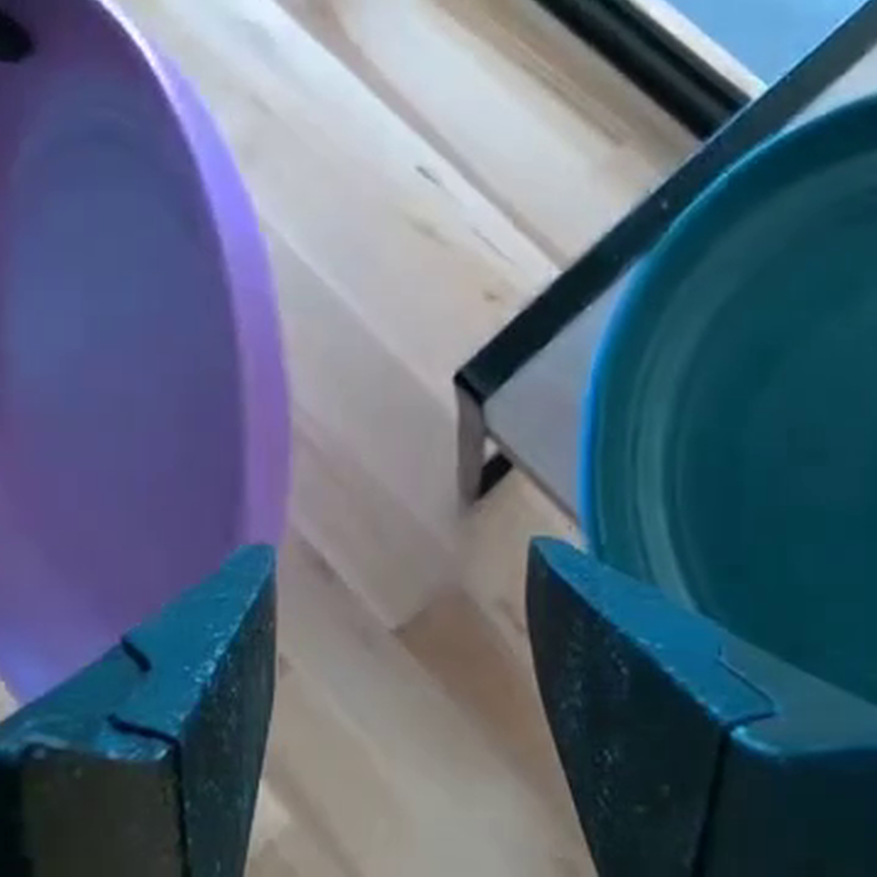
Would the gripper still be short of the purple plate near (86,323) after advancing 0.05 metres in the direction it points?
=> Yes
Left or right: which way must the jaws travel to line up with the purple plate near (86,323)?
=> left
